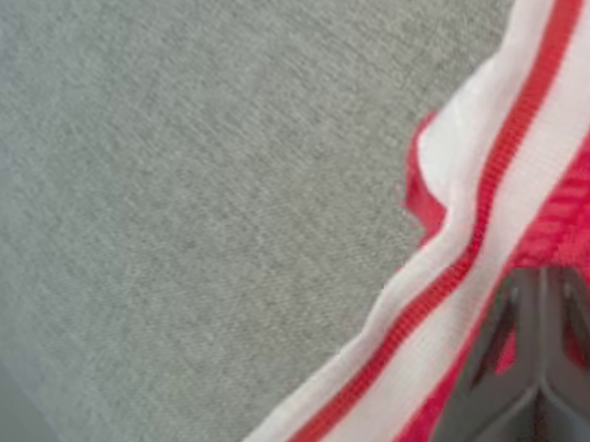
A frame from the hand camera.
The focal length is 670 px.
How far away from the viewer does pixel [303, 105] sit, in meters?
Answer: 0.145 meters
Taking 0.1 meters as the threshold, is pixel [223, 254] beyond it from the camera?
Answer: yes
How far would I have to move to get from pixel [186, 112] to pixel [111, 227] in a straight line, in meters?
Answer: 0.034 meters
Depth-wise, how much farther is pixel [51, 66] than pixel [186, 112], in meters?
Answer: 0.032 meters
Estimate how far from the lens pixel [36, 12] is. [meters]
Answer: 0.205 meters
Depth to pixel [355, 165], please. [meters]
Answer: 0.135 meters
Estimate, in the real 3D scene, the distance from pixel [303, 105] to pixel [51, 66]. [meters]
Answer: 0.083 meters
